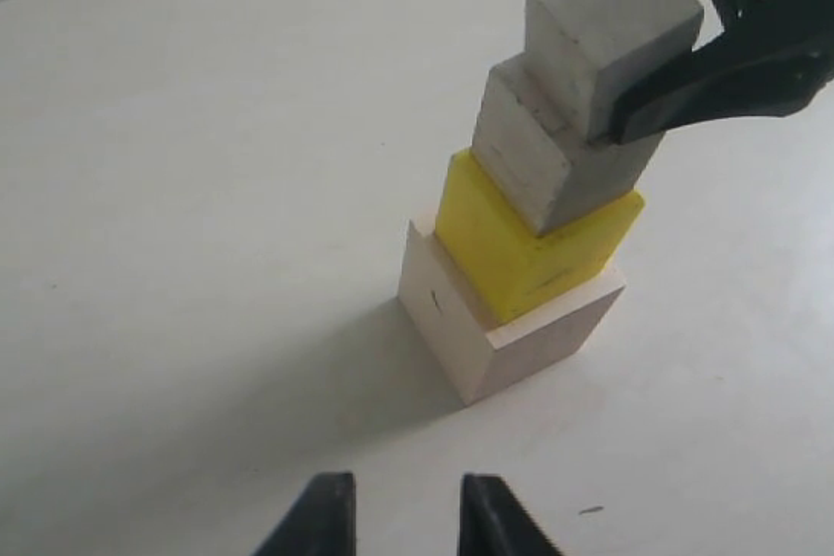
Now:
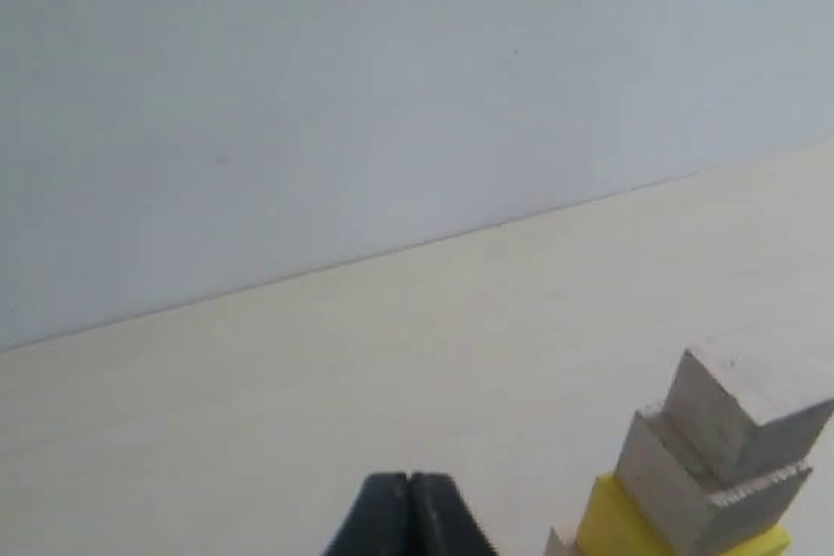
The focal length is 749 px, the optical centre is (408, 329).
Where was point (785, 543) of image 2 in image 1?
[640, 204]
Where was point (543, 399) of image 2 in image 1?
[406, 97]
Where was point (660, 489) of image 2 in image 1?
[515, 155]
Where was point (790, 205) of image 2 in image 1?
out of view
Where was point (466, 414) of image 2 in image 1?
[324, 118]
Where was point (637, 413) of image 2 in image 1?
[493, 70]
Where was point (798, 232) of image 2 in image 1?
out of view
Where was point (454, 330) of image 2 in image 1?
[305, 23]
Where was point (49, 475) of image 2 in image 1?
out of view
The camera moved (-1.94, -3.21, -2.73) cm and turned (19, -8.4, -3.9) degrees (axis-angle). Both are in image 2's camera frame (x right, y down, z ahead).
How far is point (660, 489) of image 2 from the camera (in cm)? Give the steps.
Match in image 1: (515, 155)
Lens distortion: small
Without the rotation = (515, 155) rotated by (-19, 8.4, 3.9) degrees = (631, 417)
Disparity in y = 417 − 489 = -72 px
Pixels from centre = 417 − 329 = 88 px
Depth = (focal length × move down − pixels from centre × move ahead) / disparity = (749 × (-3.21) − 88 × (-2.73)) / (-72) = (-2404.29 − (-240.24)) / (-72) = -2164.05 / (-72) = 30.1 cm
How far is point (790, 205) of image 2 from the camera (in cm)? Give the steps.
Match in image 1: out of view, so can't triangulate
Depth by eye ≈ 73.7 cm
